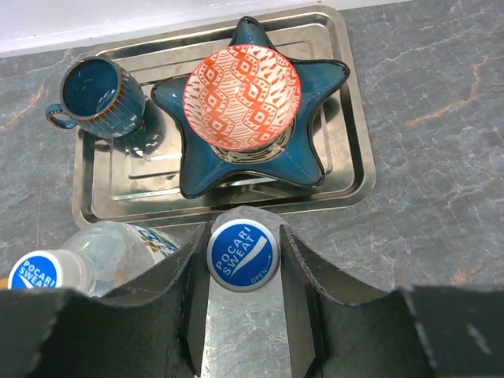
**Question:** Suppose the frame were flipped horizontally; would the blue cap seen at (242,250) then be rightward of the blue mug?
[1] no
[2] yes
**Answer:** 1

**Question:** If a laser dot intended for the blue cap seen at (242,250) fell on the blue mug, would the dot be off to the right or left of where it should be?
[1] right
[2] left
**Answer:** 2

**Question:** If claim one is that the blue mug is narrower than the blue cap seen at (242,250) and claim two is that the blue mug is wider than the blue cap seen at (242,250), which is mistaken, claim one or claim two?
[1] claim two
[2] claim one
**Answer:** 2

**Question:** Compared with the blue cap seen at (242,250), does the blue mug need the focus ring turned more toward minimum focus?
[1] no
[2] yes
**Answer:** 1

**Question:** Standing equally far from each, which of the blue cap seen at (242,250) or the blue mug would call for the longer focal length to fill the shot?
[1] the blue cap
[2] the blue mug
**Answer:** 1

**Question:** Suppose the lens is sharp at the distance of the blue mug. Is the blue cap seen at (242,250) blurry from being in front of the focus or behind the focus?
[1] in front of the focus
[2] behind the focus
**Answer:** 1

